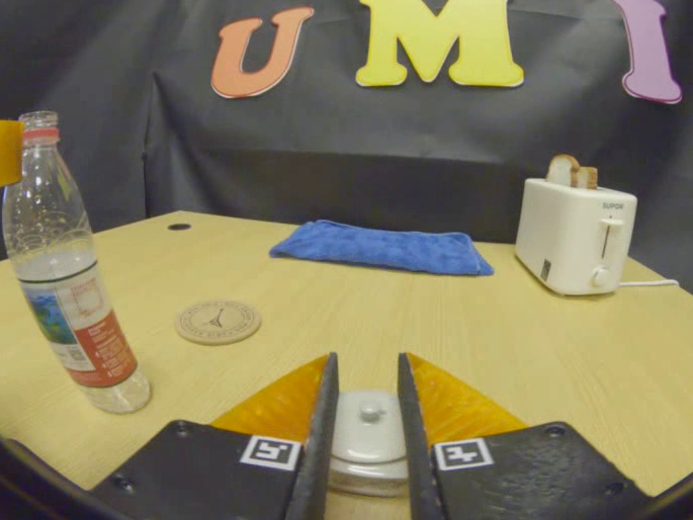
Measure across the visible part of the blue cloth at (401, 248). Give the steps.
Actual span ≈ 34.3 cm
Opposite edges: (287, 238), (482, 256)
Span in pixels = √((482 - 287)² + (256 - 238)²) = 196 px
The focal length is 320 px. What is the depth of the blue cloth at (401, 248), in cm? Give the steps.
Distance from the camera = focal length × actual span / span in pixels = 320 × 34.3 / 196 = 56.0 cm
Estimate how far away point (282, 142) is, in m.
0.715
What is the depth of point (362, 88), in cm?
65.3
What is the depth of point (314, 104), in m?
0.689
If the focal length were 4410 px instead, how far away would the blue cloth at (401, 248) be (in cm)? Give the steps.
Distance from the camera = focal length × actual span / span in pixels = 4410 × 34.3 / 196 = 771.8 cm
